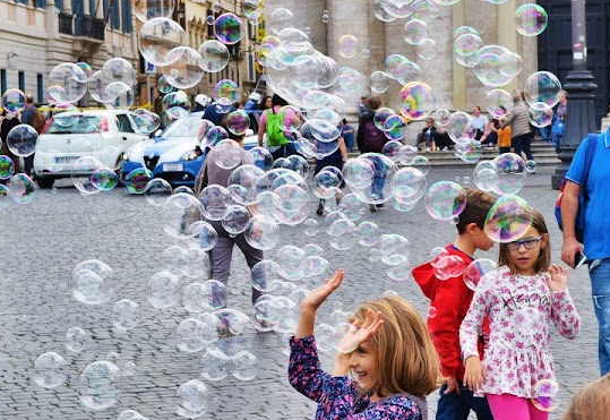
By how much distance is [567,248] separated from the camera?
7.89 m

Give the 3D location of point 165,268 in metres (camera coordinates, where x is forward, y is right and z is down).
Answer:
(14.94, -1.25, 0.53)

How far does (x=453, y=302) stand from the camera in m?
6.56

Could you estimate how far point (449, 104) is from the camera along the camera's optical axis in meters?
33.1

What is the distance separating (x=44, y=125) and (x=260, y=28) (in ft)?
97.3

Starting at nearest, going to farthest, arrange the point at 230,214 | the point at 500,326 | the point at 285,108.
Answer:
the point at 500,326, the point at 230,214, the point at 285,108

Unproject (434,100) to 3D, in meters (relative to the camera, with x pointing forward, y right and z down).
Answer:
(32.58, 2.55, -2.17)

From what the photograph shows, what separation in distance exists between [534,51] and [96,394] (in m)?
27.4

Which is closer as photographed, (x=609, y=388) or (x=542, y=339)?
(x=609, y=388)

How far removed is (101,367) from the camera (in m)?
7.23

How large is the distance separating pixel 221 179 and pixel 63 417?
2.72 m

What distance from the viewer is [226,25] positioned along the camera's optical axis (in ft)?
39.6

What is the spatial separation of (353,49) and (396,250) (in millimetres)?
5455

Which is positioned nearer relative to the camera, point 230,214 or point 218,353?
point 218,353

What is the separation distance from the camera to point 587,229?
780 centimetres

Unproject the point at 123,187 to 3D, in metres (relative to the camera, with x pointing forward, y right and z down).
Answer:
(29.72, -3.22, -0.40)

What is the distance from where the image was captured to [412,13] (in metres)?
12.3

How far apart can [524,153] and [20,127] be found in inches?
716

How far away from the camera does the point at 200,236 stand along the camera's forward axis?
35.6 feet

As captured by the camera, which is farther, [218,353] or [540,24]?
[540,24]

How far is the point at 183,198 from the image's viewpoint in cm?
1073

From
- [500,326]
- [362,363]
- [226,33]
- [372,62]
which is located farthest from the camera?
[372,62]

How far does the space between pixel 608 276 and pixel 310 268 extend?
64.5 inches
